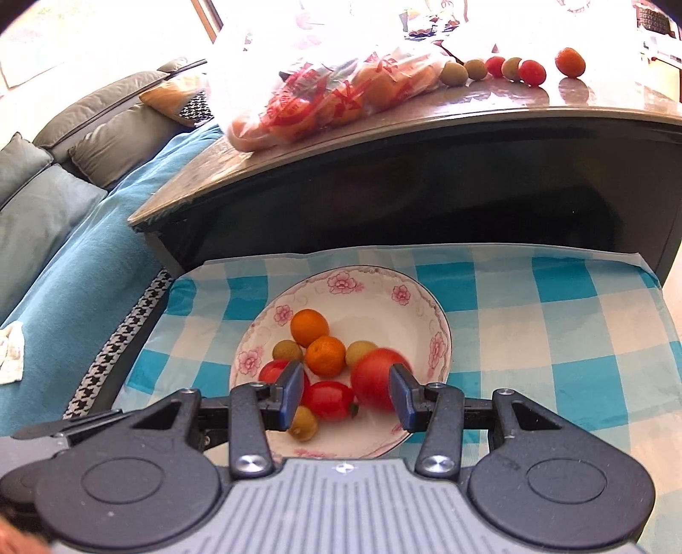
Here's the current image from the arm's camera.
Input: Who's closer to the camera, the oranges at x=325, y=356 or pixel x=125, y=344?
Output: the oranges at x=325, y=356
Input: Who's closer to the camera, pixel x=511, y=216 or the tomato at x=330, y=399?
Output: the tomato at x=330, y=399
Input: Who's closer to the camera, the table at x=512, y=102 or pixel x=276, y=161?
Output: the table at x=512, y=102
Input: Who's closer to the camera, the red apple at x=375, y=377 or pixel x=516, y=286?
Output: the red apple at x=375, y=377
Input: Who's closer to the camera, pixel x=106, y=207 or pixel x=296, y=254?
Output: pixel x=296, y=254
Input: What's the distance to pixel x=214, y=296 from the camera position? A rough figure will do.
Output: about 38 centimetres
